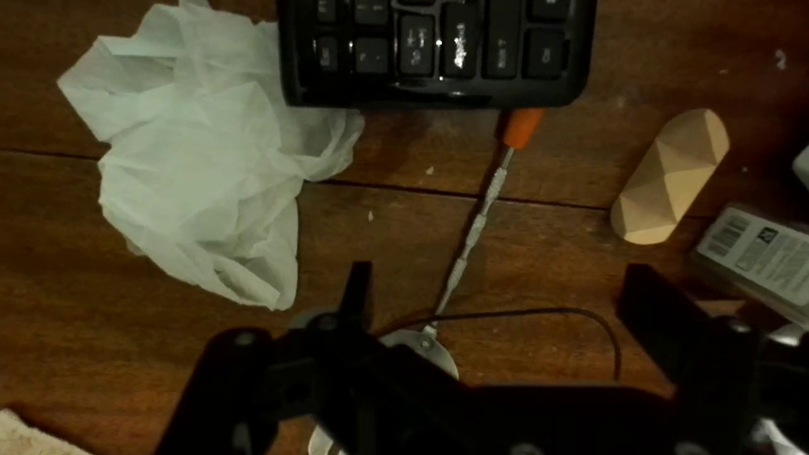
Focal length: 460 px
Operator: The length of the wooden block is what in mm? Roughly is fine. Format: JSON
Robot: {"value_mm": 75}
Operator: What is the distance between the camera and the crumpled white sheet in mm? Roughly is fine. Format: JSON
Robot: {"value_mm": 216}
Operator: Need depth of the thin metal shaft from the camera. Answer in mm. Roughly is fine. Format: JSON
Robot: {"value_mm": 257}
